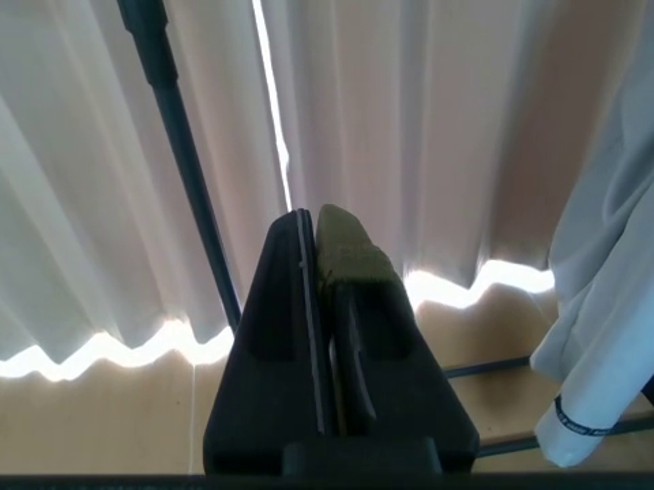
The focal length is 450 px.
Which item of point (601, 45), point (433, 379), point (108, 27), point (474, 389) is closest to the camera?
point (433, 379)

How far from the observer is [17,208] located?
73.8 centimetres

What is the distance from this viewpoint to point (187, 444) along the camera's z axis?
0.87 m

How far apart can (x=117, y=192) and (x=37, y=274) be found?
27.7cm

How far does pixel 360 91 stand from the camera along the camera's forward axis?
724 millimetres

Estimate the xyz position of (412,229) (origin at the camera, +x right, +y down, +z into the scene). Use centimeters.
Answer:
(16.8, -3.2, 93.3)

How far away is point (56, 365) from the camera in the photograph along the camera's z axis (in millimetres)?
988

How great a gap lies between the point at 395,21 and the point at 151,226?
1.728 feet

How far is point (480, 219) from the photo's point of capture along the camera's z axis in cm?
93.4

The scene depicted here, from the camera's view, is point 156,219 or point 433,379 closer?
point 433,379

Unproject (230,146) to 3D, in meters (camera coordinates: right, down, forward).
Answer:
(-0.166, -0.168, 0.739)

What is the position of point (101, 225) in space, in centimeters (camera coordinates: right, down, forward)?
(-42.3, -3.7, 78.6)

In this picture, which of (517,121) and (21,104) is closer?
(21,104)

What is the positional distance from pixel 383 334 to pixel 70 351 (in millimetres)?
1110

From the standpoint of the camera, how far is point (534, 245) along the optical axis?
3.392ft

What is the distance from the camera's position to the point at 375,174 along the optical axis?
825mm

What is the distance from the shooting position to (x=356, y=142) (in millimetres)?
786

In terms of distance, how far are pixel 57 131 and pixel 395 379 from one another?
29.37 inches

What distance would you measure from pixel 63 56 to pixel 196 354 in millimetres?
677

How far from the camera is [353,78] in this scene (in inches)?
28.02

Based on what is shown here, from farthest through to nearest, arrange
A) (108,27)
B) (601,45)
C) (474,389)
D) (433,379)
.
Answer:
1. (474,389)
2. (601,45)
3. (108,27)
4. (433,379)

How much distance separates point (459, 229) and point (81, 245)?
2.486 feet

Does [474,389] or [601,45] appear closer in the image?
[601,45]
